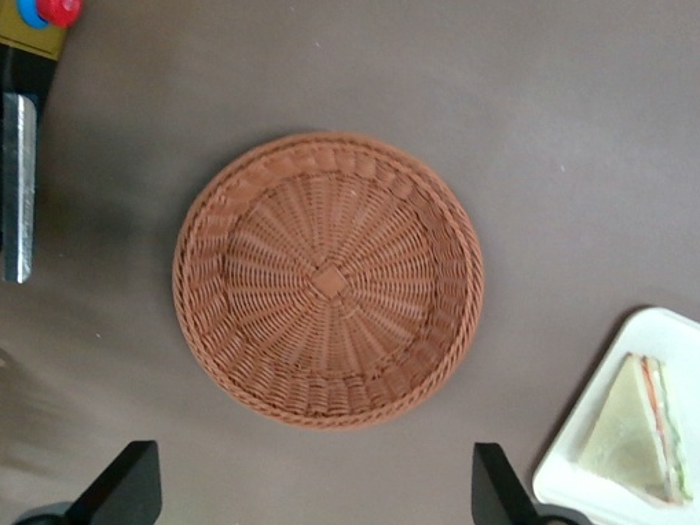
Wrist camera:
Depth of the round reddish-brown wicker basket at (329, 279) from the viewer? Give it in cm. 54.1 cm
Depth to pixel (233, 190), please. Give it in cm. 50.0 cm
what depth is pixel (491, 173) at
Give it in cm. 52.9 cm
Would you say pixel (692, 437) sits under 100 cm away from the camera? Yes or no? Yes
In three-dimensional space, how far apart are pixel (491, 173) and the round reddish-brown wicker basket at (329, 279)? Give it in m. 0.193 m
